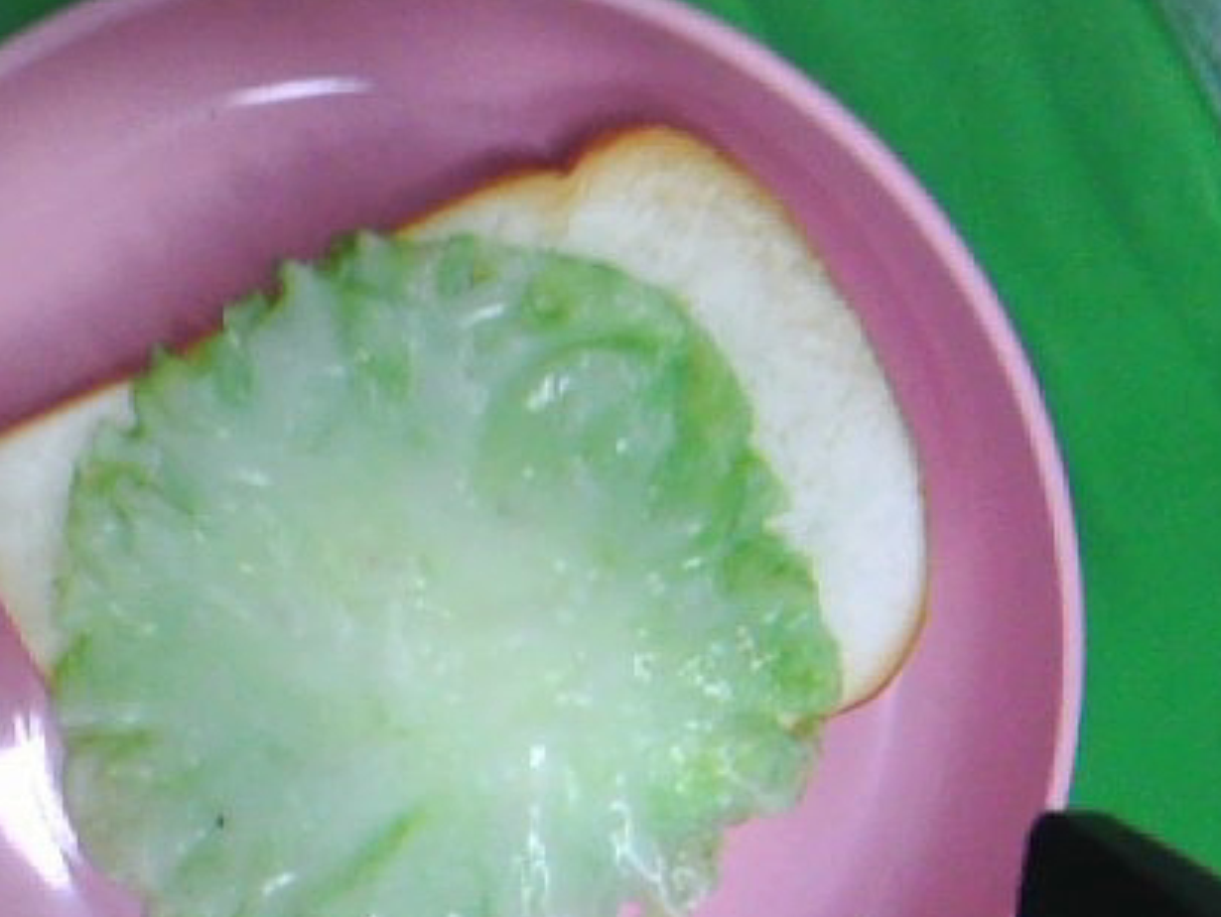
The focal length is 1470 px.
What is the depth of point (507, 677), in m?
0.21
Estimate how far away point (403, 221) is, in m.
0.21
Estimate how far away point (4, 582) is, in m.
0.21
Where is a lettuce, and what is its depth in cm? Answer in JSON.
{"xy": [448, 641], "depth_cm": 21.2}
